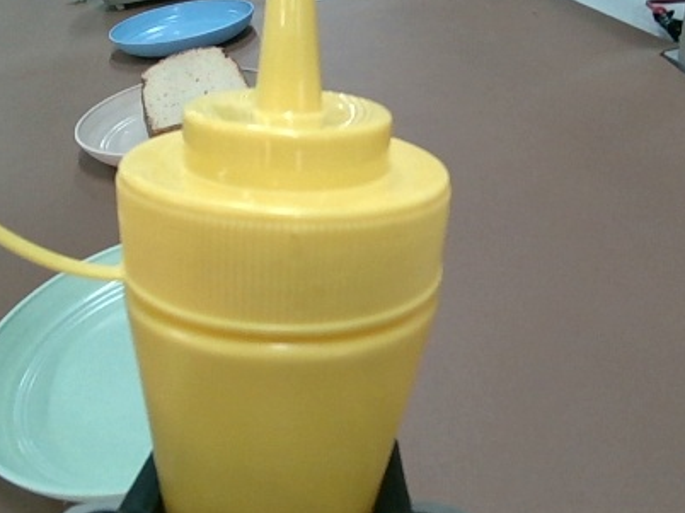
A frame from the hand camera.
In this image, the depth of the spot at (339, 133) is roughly 9.2 centimeters.
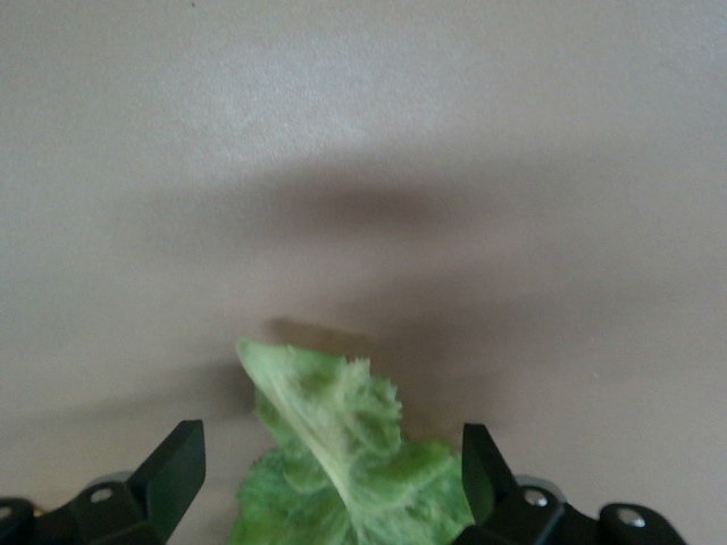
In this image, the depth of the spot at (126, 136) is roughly 16.3 centimeters.
